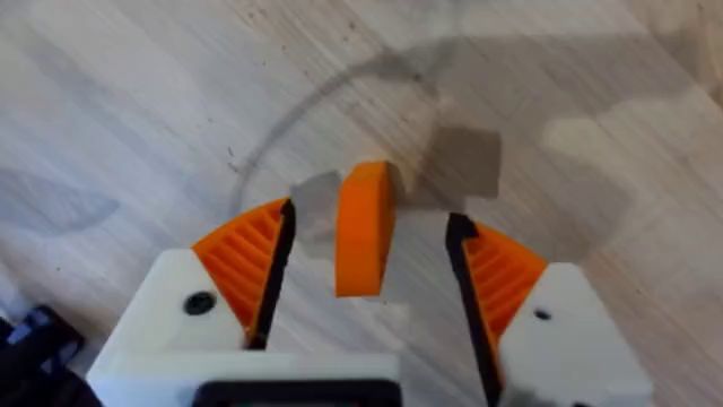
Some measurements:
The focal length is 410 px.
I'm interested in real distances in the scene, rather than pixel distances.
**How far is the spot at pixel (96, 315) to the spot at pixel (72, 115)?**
It comes to 15.2 centimeters.

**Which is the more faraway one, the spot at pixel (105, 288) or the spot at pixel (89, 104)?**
The spot at pixel (105, 288) is further.

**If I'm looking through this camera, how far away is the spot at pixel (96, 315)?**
Somewhere near 31.6 centimeters.

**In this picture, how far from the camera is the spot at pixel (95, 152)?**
It's 27.3 centimeters away.

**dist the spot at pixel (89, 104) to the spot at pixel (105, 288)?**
That's roughly 13.5 centimeters.

